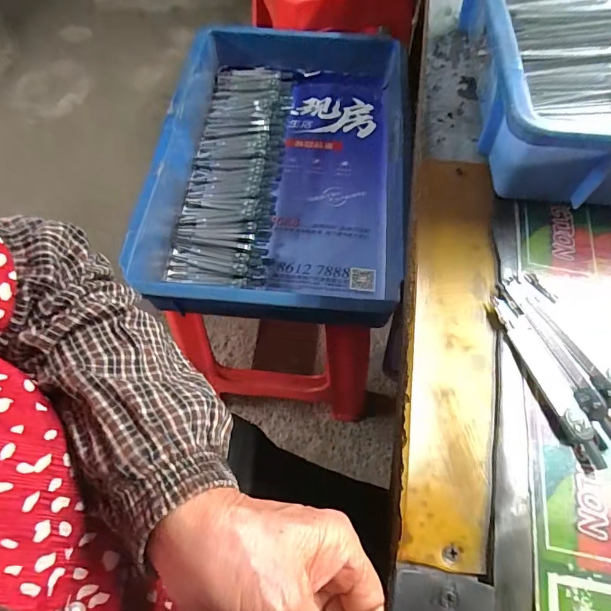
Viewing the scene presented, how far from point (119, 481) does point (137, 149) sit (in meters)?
1.70

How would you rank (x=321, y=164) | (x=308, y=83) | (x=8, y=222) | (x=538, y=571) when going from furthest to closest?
(x=308, y=83) → (x=321, y=164) → (x=8, y=222) → (x=538, y=571)

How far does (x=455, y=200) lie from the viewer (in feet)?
1.09

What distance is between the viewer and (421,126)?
37.4cm

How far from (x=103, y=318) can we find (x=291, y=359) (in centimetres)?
57.8

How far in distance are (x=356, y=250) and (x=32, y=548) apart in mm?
407

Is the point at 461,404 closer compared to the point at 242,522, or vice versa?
the point at 242,522

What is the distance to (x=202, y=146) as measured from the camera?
58.8 cm

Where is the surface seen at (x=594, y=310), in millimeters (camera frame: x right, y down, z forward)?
(189, 3, 283)

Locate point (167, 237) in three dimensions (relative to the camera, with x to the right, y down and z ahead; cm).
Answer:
(-16.5, -8.2, 51.7)

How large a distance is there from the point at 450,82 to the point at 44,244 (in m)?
0.37

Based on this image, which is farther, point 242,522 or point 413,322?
point 413,322

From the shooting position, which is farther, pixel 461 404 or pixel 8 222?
pixel 8 222

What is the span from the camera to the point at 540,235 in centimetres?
31.9

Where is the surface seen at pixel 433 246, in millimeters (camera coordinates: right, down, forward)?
(95, -44, 320)

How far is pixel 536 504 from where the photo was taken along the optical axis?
0.23 metres

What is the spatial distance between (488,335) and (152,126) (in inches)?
64.24

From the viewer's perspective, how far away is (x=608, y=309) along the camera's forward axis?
0.935ft

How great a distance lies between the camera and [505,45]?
0.961ft

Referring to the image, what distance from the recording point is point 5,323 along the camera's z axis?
0.26 meters

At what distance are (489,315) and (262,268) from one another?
27.9 cm

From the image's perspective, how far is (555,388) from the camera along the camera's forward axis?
0.26m

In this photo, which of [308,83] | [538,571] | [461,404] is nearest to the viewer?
[538,571]
